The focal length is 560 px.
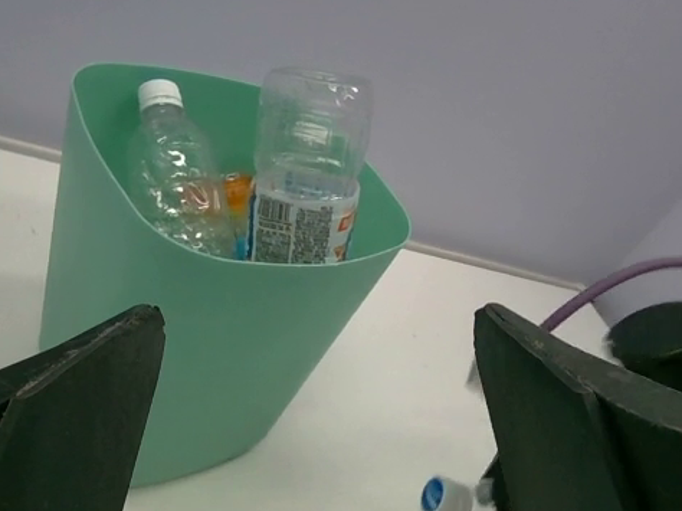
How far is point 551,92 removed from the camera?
0.80 m

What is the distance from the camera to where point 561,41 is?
752mm

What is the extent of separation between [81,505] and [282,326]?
0.781 feet

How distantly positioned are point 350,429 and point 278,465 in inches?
3.73

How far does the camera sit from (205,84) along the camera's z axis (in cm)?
43.5

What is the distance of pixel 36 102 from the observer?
67.7 centimetres

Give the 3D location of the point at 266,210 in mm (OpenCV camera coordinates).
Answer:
(-44, -27, 337)

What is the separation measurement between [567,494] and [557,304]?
96.1cm

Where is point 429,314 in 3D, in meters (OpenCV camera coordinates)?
(0.124, 0.083, 0.792)

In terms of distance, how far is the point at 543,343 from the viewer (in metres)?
0.11

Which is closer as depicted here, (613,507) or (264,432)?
(613,507)

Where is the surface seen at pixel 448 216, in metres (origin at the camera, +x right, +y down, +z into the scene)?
(0.175, -0.063, 0.919)

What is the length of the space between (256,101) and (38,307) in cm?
28.1

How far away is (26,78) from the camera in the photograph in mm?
656

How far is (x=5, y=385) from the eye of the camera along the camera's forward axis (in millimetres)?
91

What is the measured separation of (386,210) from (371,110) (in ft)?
1.23

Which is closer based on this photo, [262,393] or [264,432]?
[262,393]

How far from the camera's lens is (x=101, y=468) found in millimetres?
112

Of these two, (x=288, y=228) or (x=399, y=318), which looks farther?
(x=399, y=318)

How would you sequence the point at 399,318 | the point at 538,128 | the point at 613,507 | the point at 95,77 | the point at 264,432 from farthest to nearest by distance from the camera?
the point at 538,128, the point at 399,318, the point at 264,432, the point at 95,77, the point at 613,507

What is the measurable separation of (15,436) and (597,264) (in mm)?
1122

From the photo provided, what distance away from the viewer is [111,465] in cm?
11.7

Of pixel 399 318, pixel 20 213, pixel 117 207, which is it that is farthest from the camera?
pixel 399 318
